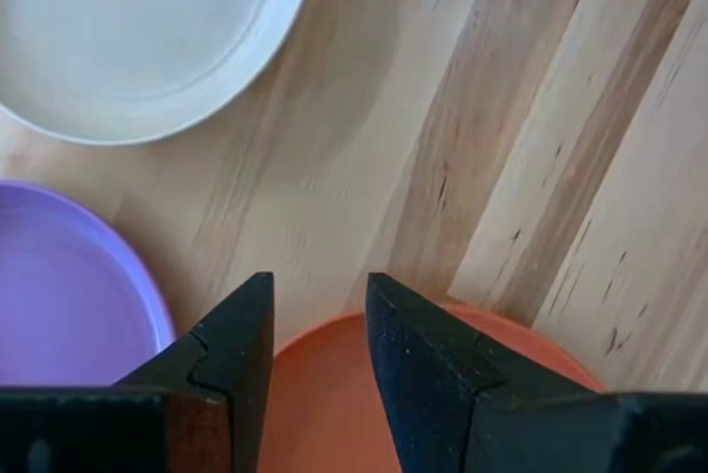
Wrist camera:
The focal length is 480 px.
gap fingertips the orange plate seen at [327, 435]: 176 millimetres
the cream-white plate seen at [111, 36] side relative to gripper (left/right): Left
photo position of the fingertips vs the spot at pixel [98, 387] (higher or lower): Higher
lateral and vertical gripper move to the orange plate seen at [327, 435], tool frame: 13 millimetres to the right, then 143 millimetres down
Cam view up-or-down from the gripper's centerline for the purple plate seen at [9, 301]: Down
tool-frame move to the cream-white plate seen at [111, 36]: 102 millimetres to the left, then 57 millimetres up, then 173 millimetres forward
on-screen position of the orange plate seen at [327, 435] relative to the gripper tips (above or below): Below
